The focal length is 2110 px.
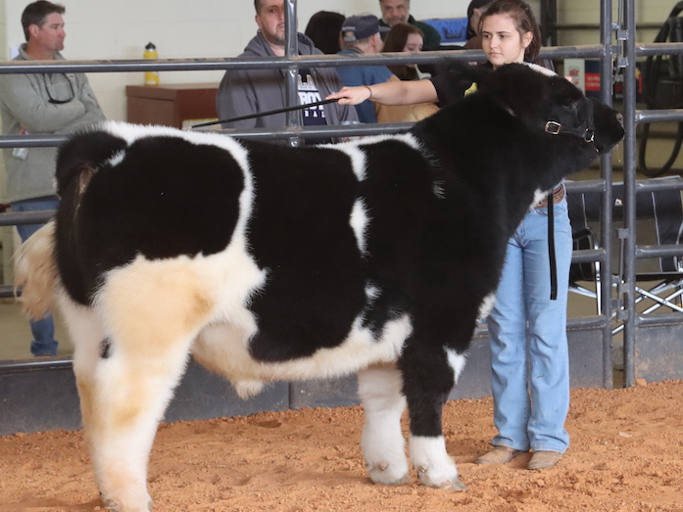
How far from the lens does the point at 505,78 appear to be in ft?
25.6

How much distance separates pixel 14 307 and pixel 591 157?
10144 mm

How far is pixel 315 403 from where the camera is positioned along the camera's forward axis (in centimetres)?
1101

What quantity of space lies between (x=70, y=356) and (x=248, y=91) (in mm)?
1590

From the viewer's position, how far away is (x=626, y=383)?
11732mm

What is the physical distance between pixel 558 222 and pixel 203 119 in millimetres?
10167

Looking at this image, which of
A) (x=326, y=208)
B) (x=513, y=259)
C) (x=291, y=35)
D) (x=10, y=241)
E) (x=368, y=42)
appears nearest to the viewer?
(x=326, y=208)

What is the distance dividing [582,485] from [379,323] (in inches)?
48.6

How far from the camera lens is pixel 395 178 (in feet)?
24.8

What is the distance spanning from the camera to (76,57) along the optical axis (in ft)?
61.1

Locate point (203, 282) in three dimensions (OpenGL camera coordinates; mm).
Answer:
(-453, -87, -6935)

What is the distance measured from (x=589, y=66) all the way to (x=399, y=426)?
18.5 meters

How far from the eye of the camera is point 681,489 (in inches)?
317

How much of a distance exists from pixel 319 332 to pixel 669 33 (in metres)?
17.8

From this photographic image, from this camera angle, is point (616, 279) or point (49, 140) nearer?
point (49, 140)

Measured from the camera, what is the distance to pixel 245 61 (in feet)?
33.5

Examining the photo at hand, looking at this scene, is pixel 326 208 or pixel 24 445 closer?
pixel 326 208

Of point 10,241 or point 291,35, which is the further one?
point 10,241

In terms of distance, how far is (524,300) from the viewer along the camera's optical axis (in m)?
8.84

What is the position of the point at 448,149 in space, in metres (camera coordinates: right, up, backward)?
(0.39, 0.39, -7.79)

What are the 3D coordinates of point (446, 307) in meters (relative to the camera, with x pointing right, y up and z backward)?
(0.38, -0.19, -7.59)

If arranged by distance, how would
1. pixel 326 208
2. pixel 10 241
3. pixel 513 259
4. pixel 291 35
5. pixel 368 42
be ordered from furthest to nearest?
pixel 10 241, pixel 368 42, pixel 291 35, pixel 513 259, pixel 326 208

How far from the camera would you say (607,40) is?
439 inches
